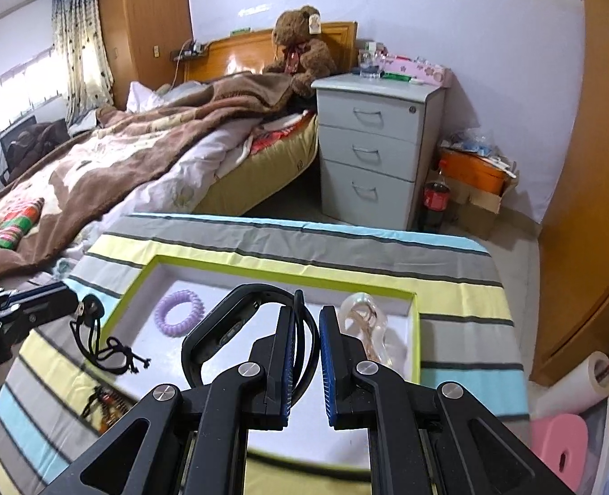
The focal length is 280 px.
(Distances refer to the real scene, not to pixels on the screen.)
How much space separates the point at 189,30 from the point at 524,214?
2.598 meters

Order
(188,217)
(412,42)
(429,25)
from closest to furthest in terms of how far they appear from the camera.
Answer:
(188,217)
(429,25)
(412,42)

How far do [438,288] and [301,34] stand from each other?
3.668 feet

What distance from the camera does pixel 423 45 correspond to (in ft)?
2.930

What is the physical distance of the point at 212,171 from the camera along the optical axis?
2.341 ft

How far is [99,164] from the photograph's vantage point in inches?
29.95

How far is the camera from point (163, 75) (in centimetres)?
161.6

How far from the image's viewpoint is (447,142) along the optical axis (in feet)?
3.320

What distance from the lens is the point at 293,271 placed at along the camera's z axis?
30.0 centimetres

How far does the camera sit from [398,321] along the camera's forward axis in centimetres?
24.1

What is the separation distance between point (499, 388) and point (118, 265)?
0.466m

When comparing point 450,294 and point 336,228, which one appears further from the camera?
point 336,228

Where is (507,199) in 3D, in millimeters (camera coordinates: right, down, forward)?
(979, -228, 1056)

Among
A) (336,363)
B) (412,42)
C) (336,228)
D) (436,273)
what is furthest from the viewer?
(412,42)

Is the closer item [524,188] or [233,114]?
[233,114]

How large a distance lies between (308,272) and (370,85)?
2.581 feet

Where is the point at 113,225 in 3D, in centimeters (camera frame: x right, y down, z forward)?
(-33.4, -3.9, 39.8)

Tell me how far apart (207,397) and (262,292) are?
0.208ft

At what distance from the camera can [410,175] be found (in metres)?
0.867

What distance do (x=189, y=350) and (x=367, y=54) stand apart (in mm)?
1281

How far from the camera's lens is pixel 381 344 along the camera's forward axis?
19.1 cm

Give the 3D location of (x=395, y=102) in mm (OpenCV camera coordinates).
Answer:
(281, -446, 737)

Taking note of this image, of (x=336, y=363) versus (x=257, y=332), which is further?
(x=257, y=332)
